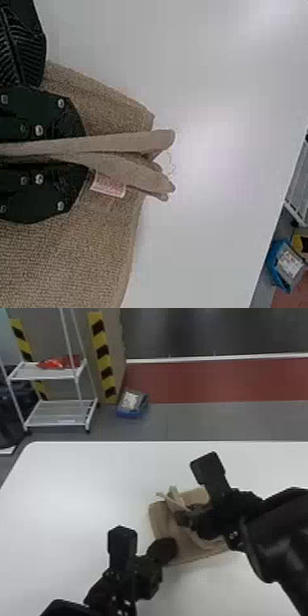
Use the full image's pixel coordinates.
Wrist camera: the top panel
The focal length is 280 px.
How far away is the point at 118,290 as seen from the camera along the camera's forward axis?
0.25 metres

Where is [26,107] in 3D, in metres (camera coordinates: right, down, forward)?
(-0.071, -0.026, 0.164)

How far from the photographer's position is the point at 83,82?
24.6 cm

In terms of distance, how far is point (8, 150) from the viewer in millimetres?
163

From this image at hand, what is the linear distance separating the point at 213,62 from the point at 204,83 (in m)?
0.04

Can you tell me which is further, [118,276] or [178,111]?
[178,111]

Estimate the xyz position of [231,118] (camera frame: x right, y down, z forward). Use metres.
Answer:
(0.108, -0.049, 0.377)

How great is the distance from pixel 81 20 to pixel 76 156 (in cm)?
14.6

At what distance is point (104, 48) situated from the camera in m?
0.28

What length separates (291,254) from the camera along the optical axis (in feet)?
5.67

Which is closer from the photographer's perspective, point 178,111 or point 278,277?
point 178,111

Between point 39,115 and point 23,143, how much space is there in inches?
0.75

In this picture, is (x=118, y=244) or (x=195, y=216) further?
(x=195, y=216)

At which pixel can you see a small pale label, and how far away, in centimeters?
(108, 186), 23.5 centimeters

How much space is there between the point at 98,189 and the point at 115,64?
0.422 feet

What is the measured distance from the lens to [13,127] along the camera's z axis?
0.16m

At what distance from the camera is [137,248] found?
28.7cm

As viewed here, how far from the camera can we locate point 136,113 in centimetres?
27.3
